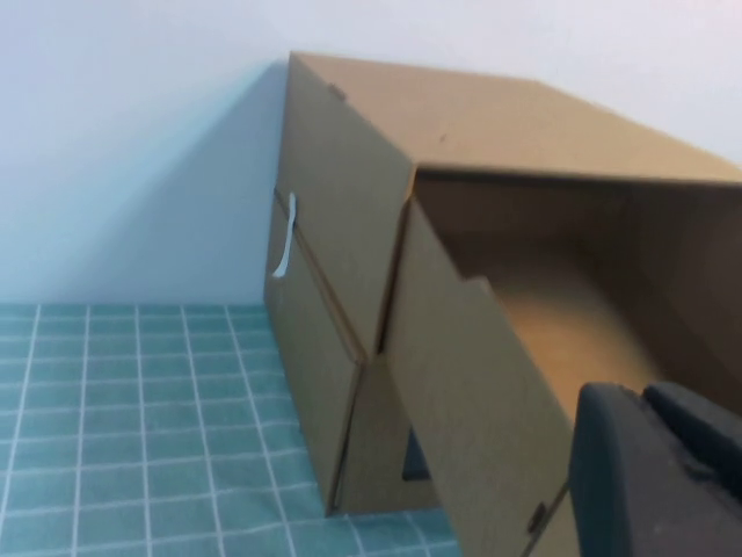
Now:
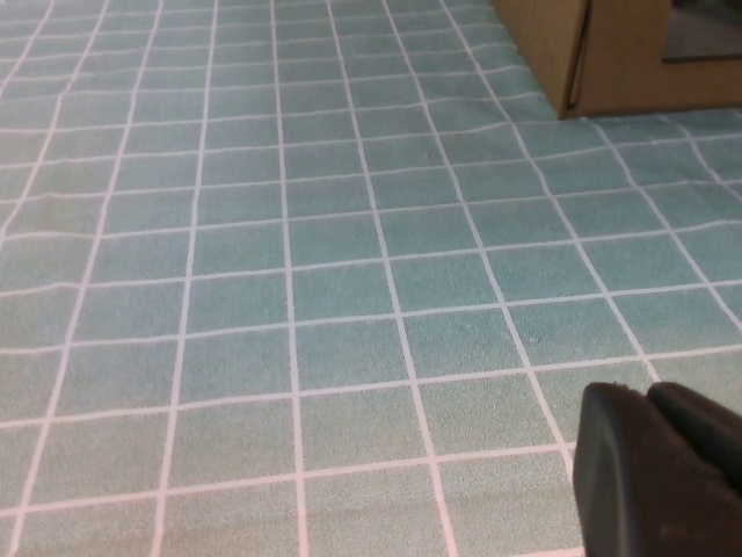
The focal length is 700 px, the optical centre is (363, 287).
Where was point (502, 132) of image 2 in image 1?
[277, 535]
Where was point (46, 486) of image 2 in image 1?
out of view
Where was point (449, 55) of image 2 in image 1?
[241, 431]
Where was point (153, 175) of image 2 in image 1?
out of view
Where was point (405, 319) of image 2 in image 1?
out of view
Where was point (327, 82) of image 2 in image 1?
[127, 465]
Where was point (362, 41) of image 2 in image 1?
[166, 410]
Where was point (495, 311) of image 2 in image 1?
out of view
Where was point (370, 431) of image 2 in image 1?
out of view
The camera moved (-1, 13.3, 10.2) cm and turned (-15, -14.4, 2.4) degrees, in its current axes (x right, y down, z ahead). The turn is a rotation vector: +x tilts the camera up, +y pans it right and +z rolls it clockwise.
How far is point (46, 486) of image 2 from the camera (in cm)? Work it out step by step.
Match in image 1: out of view, so can't triangulate
Depth: about 24.8 cm
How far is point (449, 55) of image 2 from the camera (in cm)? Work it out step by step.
Match in image 1: (241, 431)
Lens distortion: small
With the camera's turn undone = (241, 431) rotated by (15, 14.4, -2.4) degrees = (422, 245)
Shift in y = 245 - 55 = 190 px
Pixels from centre = 245 - 287 = -42 px
Depth = (focal length * move down - pixels from centre * move ahead) / shift = (700 * 13.3 - (-42) * 10.2) / 190 = (9310 - (-428.4)) / 190 = 9738.4 / 190 = 51.3 cm
